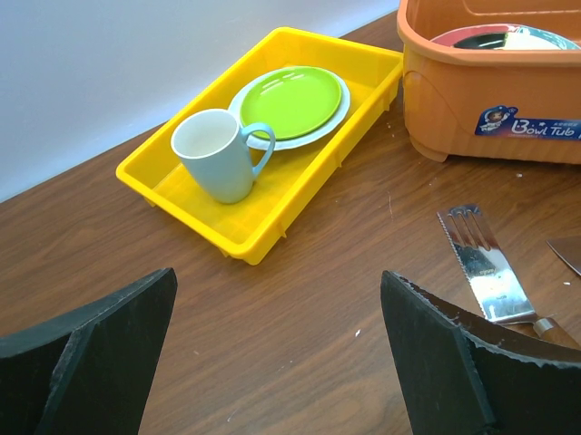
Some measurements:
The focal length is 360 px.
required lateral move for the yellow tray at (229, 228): left
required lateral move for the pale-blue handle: left
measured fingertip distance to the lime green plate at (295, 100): 41.6 centimetres
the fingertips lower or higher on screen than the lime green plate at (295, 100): lower
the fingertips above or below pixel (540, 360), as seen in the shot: above
